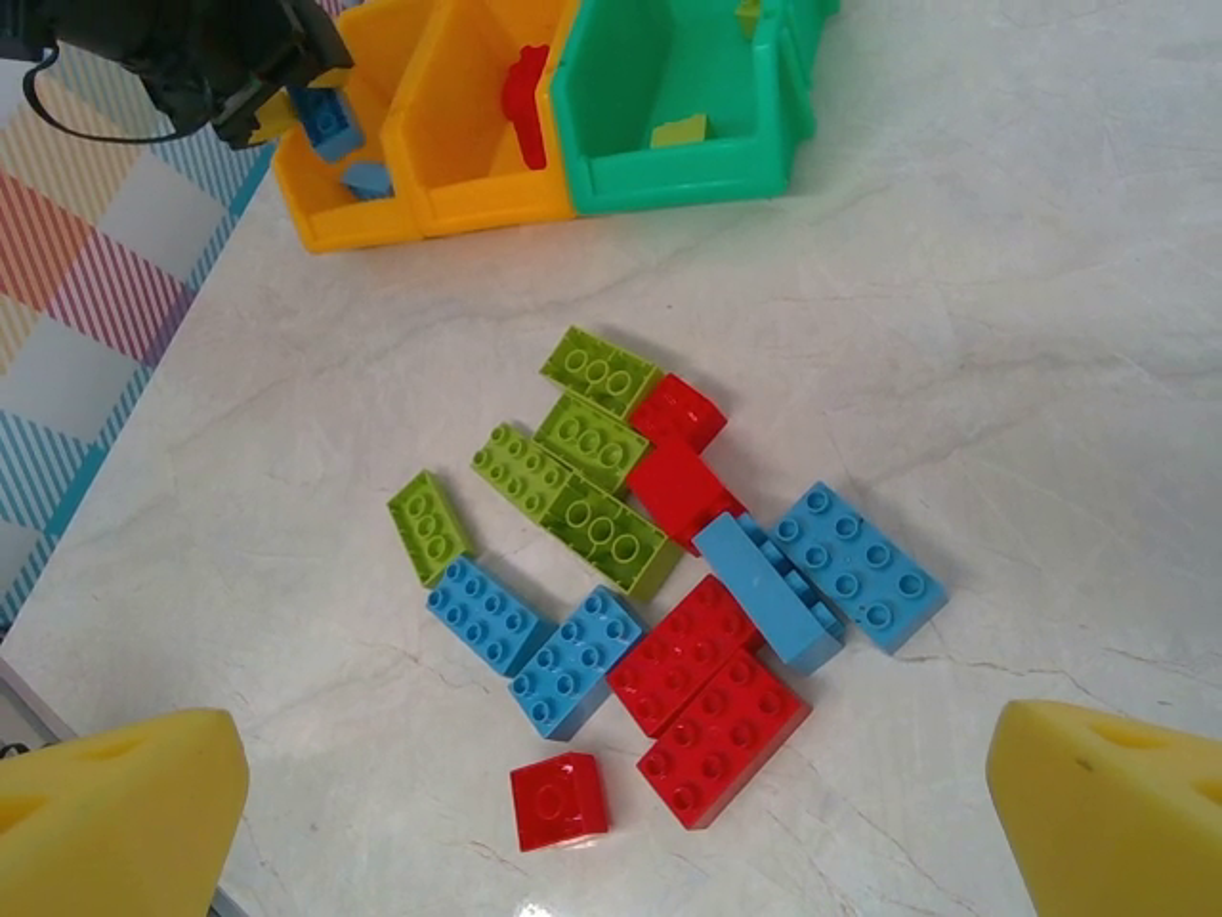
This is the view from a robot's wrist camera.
What is the distance between the camera and the small red brick?
1: 302mm
2: 539mm
Answer: 1
would the small red brick be more than 50mm across
1: Yes
2: No
Answer: 2
